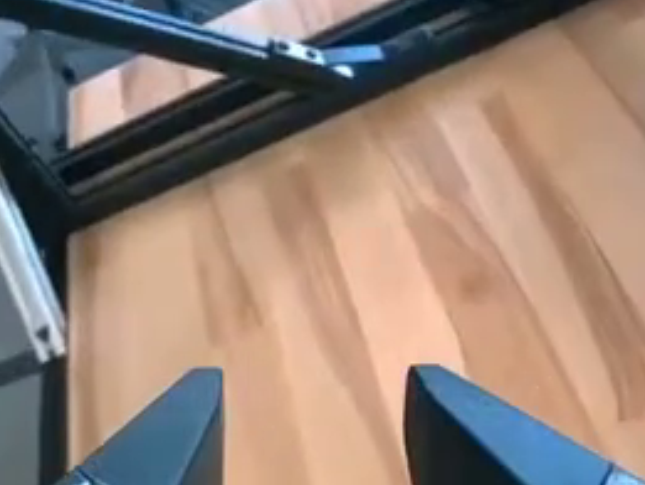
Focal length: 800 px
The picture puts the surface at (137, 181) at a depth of 597 millimetres.
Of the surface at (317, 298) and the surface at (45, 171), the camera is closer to the surface at (317, 298).
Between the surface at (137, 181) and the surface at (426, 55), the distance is 228 millimetres.
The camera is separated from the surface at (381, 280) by 474 millimetres.
